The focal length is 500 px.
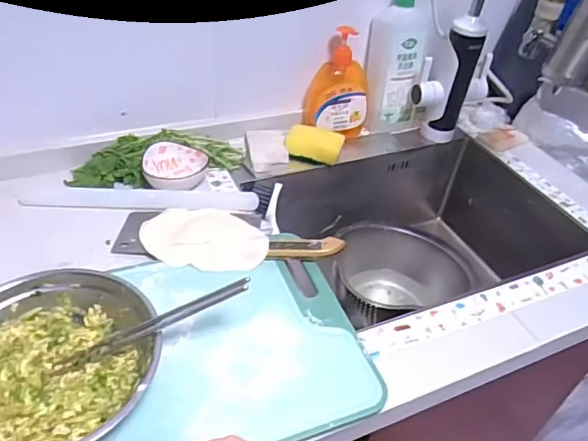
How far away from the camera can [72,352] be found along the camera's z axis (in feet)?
1.653

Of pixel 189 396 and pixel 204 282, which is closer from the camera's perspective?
pixel 189 396

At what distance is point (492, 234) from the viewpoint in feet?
2.937

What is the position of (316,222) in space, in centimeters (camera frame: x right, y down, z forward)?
(3.9, 0.4, 88.0)

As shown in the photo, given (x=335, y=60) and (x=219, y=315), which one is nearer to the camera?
(x=219, y=315)

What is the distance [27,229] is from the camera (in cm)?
66.1

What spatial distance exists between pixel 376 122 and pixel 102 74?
1.753 ft

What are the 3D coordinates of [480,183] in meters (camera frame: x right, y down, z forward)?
(0.328, -0.065, 0.885)

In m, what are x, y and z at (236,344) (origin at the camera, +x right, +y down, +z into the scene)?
(-0.061, 0.132, 0.536)

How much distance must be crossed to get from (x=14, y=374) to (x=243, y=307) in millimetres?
230

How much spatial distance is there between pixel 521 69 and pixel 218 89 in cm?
57.5

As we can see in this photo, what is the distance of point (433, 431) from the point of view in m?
1.163

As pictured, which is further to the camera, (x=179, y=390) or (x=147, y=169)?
(x=147, y=169)

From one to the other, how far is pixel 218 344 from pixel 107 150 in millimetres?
358

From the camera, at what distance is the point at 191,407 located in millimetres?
482

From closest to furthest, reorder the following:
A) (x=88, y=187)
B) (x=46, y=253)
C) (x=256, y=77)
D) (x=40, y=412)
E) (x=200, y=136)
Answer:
(x=40, y=412) < (x=46, y=253) < (x=88, y=187) < (x=200, y=136) < (x=256, y=77)

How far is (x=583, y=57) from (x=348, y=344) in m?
0.433

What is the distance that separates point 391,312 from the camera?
66.6 cm

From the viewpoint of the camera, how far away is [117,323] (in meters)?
0.532

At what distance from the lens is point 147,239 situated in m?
0.632

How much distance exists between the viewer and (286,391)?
499 mm

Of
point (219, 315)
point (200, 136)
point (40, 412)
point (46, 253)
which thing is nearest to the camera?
point (40, 412)
